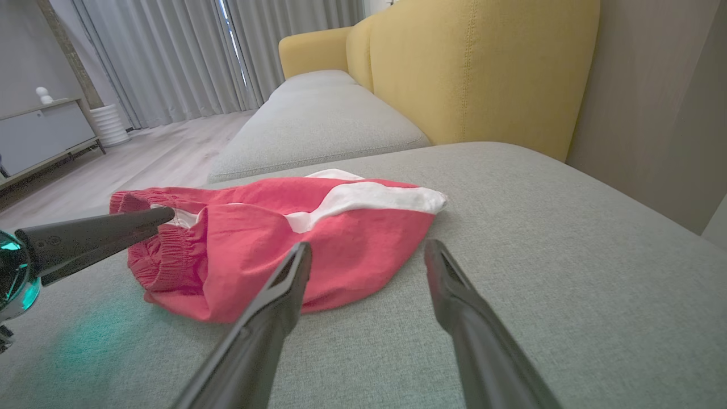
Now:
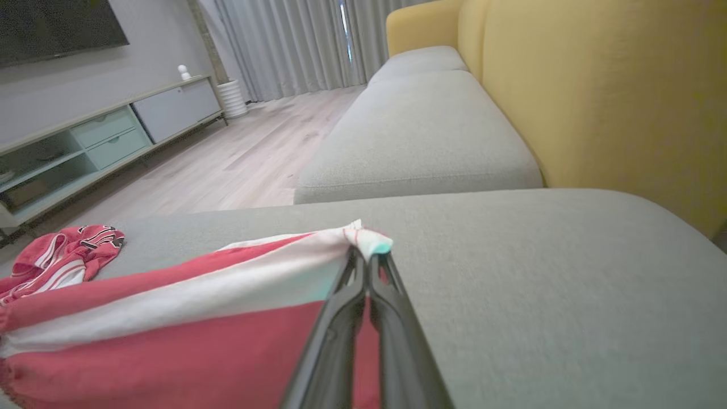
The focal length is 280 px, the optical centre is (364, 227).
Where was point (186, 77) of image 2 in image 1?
[47, 101]
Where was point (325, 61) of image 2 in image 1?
[217, 85]
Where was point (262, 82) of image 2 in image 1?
[145, 108]
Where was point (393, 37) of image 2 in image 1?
[287, 61]
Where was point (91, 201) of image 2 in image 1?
out of view
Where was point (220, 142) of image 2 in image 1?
[97, 171]
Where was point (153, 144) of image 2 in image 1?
[6, 177]
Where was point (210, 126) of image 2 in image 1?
[82, 156]
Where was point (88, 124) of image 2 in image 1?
out of view
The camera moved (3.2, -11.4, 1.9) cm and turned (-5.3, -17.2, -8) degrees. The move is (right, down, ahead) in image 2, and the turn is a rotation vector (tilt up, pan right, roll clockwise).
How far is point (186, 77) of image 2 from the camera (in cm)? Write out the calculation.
Match in image 1: (47, 101)
Lens distortion: too large to triangulate
Depth ≈ 264.3 cm
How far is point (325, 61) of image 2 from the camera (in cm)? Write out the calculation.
Match in image 1: (217, 85)
Lens distortion: small
Without the rotation = (217, 85) rotated by (5.3, 17.2, 8) degrees = (328, 53)
Shift in y = 53 − 61 = -8 px, too small to triangulate
Depth ≈ 335.6 cm
